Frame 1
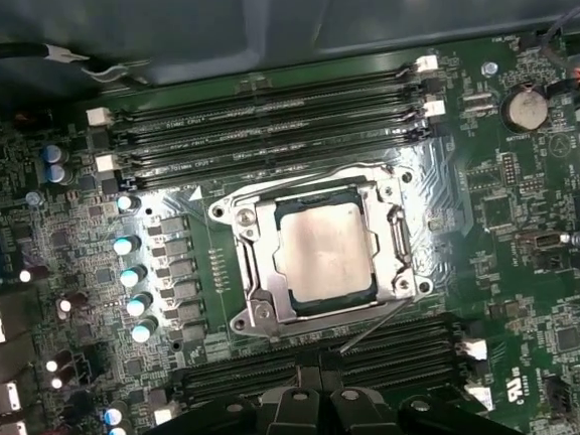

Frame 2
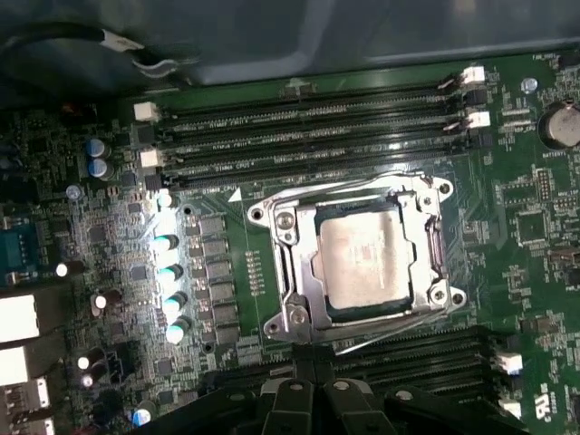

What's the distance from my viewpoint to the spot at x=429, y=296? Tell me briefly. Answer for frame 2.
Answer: Estimated at 17.6 cm.
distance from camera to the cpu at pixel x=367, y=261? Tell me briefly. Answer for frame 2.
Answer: About 17.2 cm.
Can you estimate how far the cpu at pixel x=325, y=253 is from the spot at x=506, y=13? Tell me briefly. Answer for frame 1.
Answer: Estimated: 14.0 cm.
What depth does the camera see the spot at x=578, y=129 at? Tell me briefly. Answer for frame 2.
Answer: Around 18.1 cm.
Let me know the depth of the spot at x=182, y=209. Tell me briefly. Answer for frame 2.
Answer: Roughly 17.2 cm from the viewpoint.
